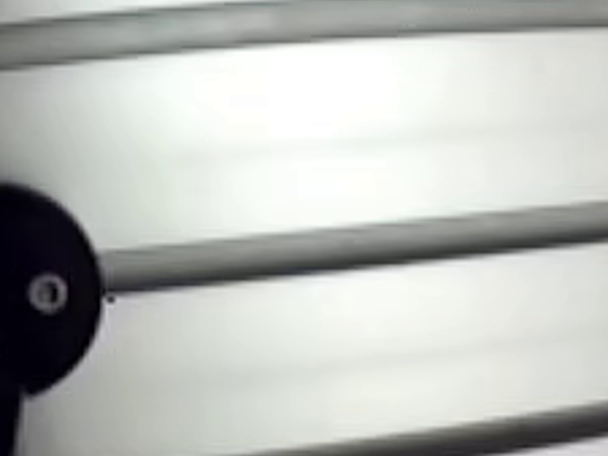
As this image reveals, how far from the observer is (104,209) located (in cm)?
21.2

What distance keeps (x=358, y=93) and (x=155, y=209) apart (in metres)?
0.050

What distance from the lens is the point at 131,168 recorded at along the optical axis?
0.212 meters

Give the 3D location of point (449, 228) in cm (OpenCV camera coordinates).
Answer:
(3.4, 0.0, 23.7)

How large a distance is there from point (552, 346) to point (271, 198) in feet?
0.258

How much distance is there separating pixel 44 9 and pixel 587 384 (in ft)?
0.505

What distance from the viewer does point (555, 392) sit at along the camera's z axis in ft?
0.805

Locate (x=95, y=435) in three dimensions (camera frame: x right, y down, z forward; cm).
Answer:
(-4.5, 4.6, 22.2)

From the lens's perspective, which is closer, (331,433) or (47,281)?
(47,281)

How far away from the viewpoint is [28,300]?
200 mm

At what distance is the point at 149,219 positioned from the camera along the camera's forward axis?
21.5cm

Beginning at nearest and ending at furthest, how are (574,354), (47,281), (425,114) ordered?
(47,281) < (425,114) < (574,354)

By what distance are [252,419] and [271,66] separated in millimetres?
78

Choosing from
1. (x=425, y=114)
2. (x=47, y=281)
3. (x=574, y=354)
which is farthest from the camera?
(x=574, y=354)

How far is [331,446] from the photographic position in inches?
9.44

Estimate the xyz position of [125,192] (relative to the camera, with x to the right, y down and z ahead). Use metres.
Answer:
(-0.037, -0.007, 0.213)

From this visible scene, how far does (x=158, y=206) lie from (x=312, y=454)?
0.070 metres

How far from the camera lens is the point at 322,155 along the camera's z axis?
221 mm

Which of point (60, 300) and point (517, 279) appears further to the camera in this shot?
point (517, 279)

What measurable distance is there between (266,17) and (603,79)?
3.16 inches

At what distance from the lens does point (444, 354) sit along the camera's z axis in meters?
0.237

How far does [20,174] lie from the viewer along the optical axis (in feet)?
0.679
